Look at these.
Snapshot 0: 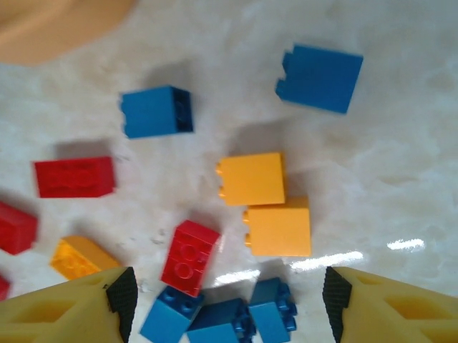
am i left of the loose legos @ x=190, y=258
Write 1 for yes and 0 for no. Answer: 0
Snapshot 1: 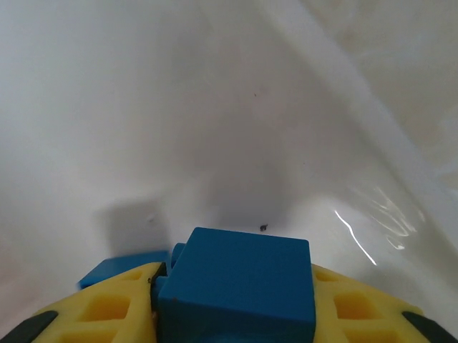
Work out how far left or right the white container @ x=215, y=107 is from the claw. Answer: 0.6 centimeters left
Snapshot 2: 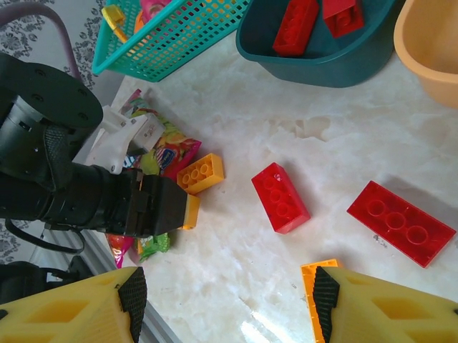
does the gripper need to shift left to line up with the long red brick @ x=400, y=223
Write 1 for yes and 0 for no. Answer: 0
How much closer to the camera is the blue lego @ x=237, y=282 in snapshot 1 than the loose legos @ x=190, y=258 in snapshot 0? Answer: 13.5 centimeters
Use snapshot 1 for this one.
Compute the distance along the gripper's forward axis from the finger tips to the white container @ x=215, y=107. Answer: 4.5 centimeters
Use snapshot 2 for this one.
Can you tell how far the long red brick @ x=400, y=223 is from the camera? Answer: 20.2 centimeters
